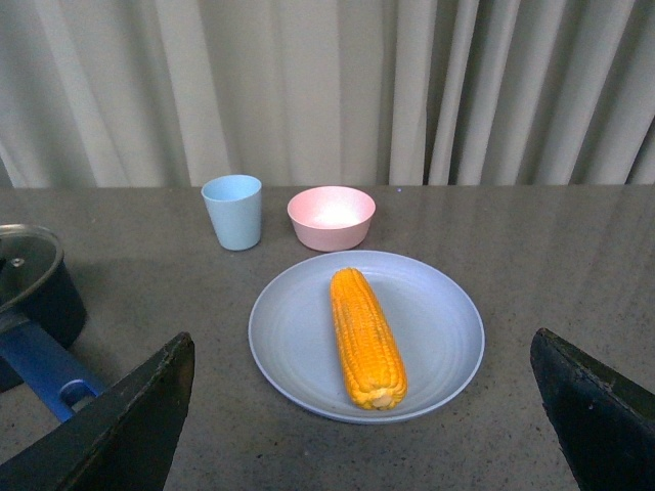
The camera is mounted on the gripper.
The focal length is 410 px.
the plate located at [292, 354] left/right from fingers:
left by 4.2 cm
Image-frame vertical shift to point the fingers at the plate located at [292, 354]:
down
remaining stroke from fingertips to the plate located at [292, 354]:
20.8 cm
